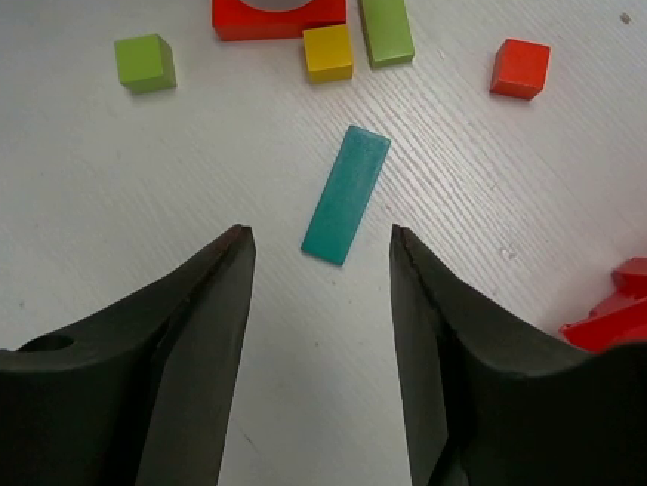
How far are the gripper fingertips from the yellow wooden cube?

18.7 cm

